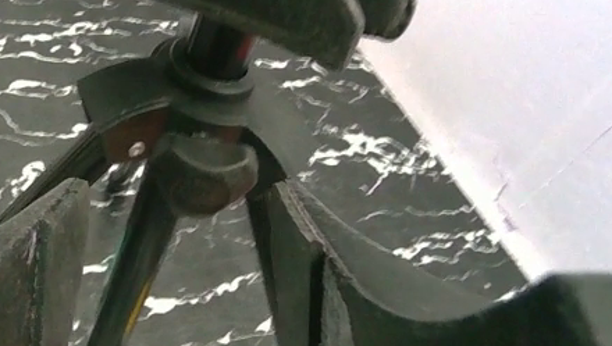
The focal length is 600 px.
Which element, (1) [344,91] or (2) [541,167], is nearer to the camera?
(2) [541,167]

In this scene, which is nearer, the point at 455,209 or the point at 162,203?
the point at 162,203

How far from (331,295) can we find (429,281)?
0.050 ft

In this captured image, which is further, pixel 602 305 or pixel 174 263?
pixel 174 263

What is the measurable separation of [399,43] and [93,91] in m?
0.632

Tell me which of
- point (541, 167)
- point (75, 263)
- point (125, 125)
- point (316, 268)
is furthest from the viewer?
point (541, 167)

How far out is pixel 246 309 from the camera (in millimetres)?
457

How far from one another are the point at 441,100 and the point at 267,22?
1.967 ft

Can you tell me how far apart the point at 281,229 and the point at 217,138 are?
0.049 m

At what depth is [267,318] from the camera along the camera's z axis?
1.504 feet

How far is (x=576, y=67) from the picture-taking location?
58.5cm

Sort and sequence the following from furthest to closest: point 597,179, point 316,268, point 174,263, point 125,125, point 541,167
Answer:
point 541,167 → point 597,179 → point 174,263 → point 125,125 → point 316,268

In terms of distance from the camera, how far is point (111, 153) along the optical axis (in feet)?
0.511

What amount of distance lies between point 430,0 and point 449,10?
0.030 metres

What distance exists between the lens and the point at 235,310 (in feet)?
1.481

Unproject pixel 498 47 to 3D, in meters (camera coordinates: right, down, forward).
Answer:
(0.194, -0.130, 0.647)

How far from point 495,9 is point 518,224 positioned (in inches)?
8.63

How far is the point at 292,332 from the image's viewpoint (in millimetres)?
107

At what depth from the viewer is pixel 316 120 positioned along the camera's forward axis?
0.643 m

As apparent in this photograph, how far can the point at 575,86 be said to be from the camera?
1.929ft

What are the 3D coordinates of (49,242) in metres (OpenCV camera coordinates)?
(-0.044, 0.012, 0.100)

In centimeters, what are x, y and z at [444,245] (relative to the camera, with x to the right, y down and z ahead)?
(12.5, 6.6, 59.5)

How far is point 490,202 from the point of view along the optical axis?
2.157 ft
